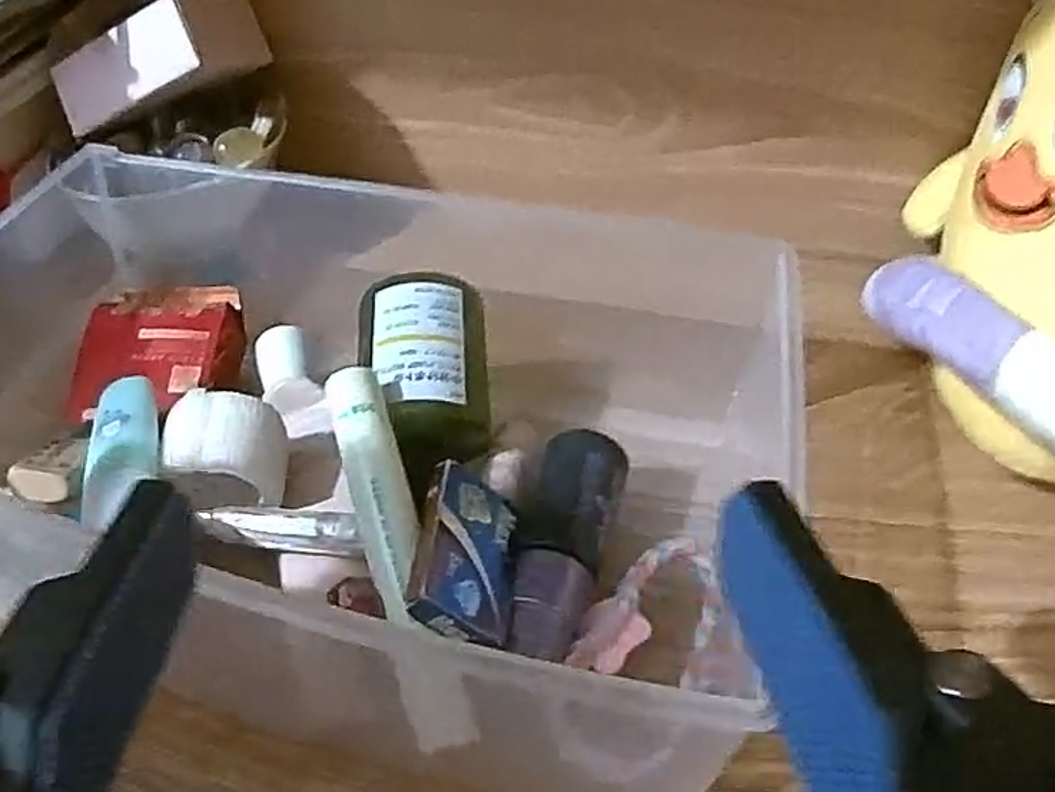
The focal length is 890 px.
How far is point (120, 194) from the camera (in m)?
0.324
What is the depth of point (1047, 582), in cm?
22.6
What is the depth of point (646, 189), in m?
0.390
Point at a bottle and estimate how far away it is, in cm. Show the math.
Location: (567, 501)
Opposite edges: (517, 531), (599, 554)
Apparent size = √((599 - 517)² + (554 - 531)²) = 85 px
Real size ≈ 2.4 cm
Distance = focal length × real size / apparent size = 890 × 2.4 / 85 = 25.1 cm
